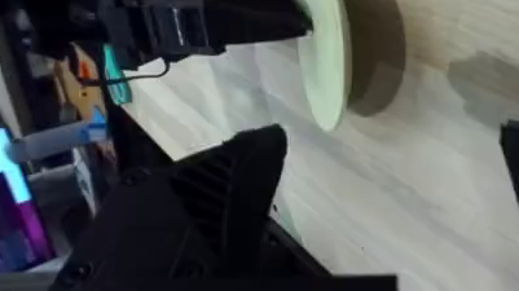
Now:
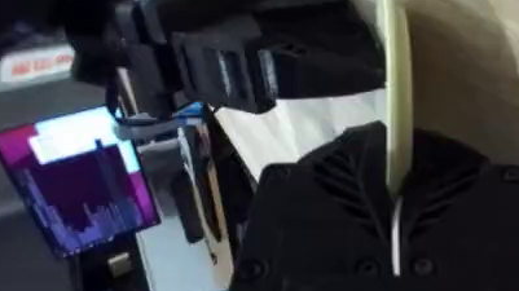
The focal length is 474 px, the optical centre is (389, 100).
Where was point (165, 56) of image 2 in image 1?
[135, 17]
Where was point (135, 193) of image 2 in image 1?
[25, 226]
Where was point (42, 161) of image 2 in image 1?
out of view
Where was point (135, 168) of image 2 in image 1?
[25, 198]
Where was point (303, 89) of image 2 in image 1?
[249, 35]
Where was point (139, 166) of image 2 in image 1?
[30, 195]
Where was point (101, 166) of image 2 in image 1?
out of view
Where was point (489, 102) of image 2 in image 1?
[378, 33]
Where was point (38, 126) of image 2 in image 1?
out of view
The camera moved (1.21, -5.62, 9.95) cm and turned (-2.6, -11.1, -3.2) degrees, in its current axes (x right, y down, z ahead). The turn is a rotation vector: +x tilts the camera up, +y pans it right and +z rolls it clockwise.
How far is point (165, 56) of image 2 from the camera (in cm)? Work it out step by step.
In image 1: (135, 17)
Lens distortion: small
Without the rotation = (135, 17) rotated by (2.6, 11.1, 3.2) degrees = (247, -9)
Disparity in x = 247 - 165 = 82 px
Pixels from centre = 247 - 389 = -142 px
Depth = (focal length * move right - pixels from centre * move ahead) / disparity = (474 * 1.21 - (-142) * 9.95) / 82 = (573.54 - (-1412.9)) / 82 = 1986.44 / 82 = 24.2 cm
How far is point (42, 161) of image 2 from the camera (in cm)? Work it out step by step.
In image 1: out of view, so can't triangulate
Depth by eye ≈ 152.9 cm
